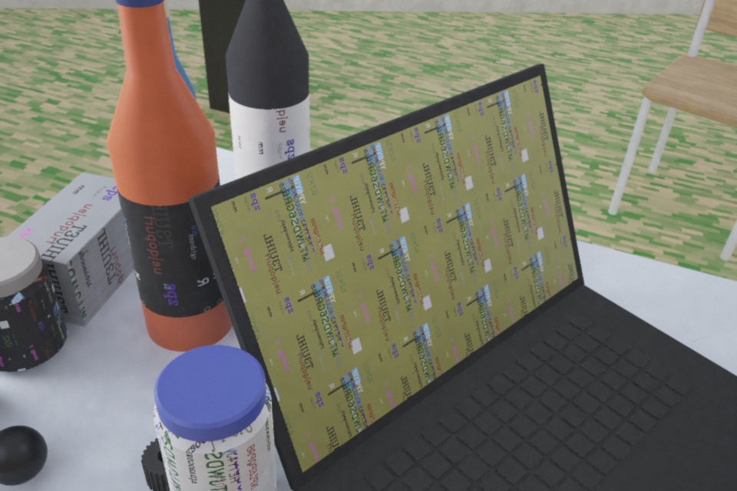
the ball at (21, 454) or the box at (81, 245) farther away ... the box
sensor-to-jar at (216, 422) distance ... 14.4 in
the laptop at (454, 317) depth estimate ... 21.6 in
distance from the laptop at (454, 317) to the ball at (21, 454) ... 12.8 in
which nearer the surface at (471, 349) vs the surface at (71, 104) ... the surface at (471, 349)
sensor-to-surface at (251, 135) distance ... 25.0 in
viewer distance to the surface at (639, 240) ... 88.1 in
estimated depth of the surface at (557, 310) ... 24.6 in
